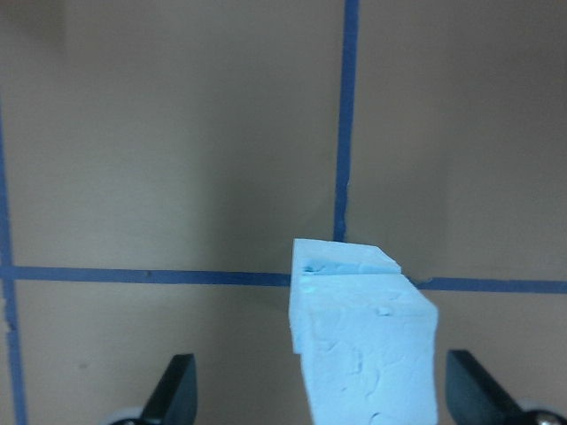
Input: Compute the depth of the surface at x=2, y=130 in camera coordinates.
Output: ~281 mm
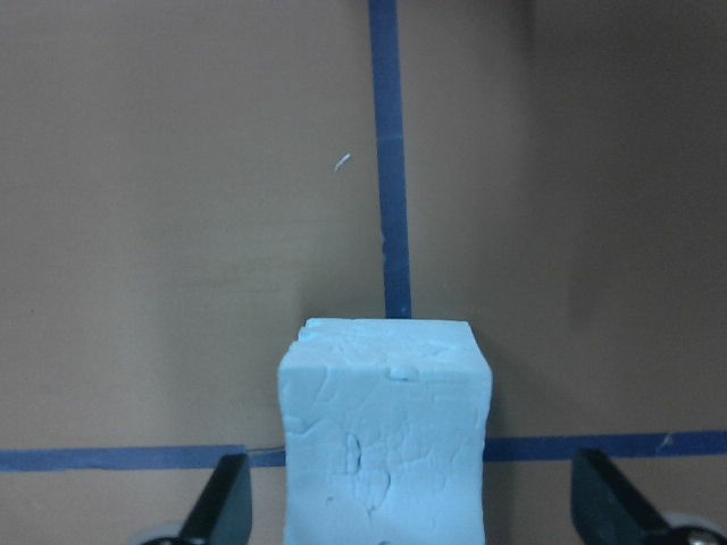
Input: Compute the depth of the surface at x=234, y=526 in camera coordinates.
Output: ~129 mm
